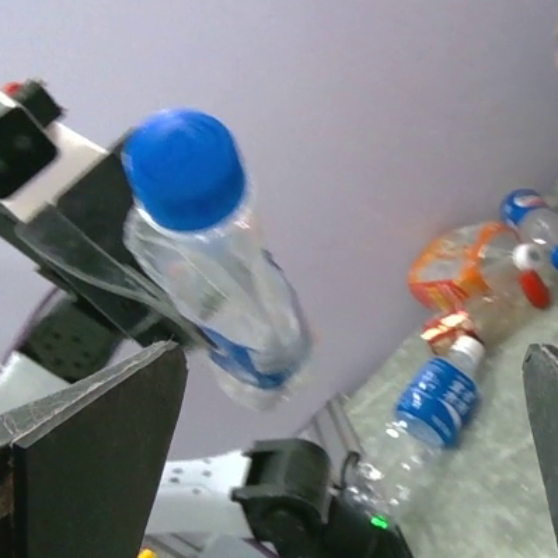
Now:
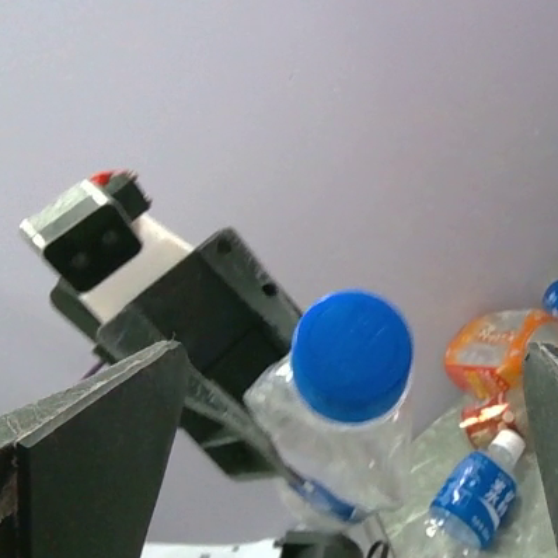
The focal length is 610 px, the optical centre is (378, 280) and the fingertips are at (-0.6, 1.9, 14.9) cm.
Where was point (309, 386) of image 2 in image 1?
[152, 204]
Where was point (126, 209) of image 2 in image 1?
[36, 115]
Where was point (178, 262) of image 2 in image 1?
[95, 166]
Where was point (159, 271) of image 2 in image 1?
[77, 175]
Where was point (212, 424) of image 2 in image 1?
[131, 304]
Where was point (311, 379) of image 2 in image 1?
[151, 195]
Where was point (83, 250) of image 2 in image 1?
out of view
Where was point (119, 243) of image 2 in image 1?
[34, 148]
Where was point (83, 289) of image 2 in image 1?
[3, 195]
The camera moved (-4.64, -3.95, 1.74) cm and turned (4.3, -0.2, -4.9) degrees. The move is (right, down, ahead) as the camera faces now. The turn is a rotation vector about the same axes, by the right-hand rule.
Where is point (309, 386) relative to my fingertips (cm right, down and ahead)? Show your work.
In image 1: (152, 204)
Lens distortion: small
Without the rotation = (152, 204) rotated by (-4.3, 0.2, 4.9) degrees = (161, 231)
Parallax in y = 231 - 386 = -155 px
Pixels from centre = 231 - 280 = -49 px
Depth = (focal length * move down - pixels from centre * move ahead) / parallax = (610 * (-3.95) - (-49) * 1.74) / (-155) = (-2409.5 - (-85.26)) / (-155) = -2324.24 / (-155) = 15.0 cm
Right of the camera = (x - centre x) * depth / focal length = (309 - 378) * 15.0 / 610 = -1.7 cm
Down from the camera = (y - centre y) * depth / focal length = (386 - 280) * 15.0 / 610 = 2.6 cm
From the fingertips = (right, down, depth) - fingertips = (-1.7, 2.6, 15.0) - (-0.6, 1.9, 14.9) = (-1.1, 0.7, 0.1) cm
Between the fingers? yes
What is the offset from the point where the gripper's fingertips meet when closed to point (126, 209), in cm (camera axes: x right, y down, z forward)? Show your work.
In image 1: (36, 115)
Lens distortion: small
Without the rotation = (36, 115) rotated by (-4.3, 0.2, 4.9) degrees = (58, 136)
Parallax in y = 136 - 209 = -73 px
Pixels from centre = 136 - 280 = -144 px
Depth = (focal length * move down - pixels from centre * move ahead) / parallax = (610 * (-3.95) - (-144) * 1.74) / (-73) = (-2409.5 - (-250.56)) / (-73) = -2158.94 / (-73) = 29.6 cm
Right of the camera = (x - centre x) * depth / focal length = (126 - 378) * 29.6 / 610 = -12.2 cm
Down from the camera = (y - centre y) * depth / focal length = (209 - 280) * 29.6 / 610 = -3.4 cm
From the fingertips = (right, down, depth) - fingertips = (-12.2, -3.4, 29.6) - (-0.6, 1.9, 14.9) = (-11.6, -5.3, 14.7) cm
Between the fingers? no
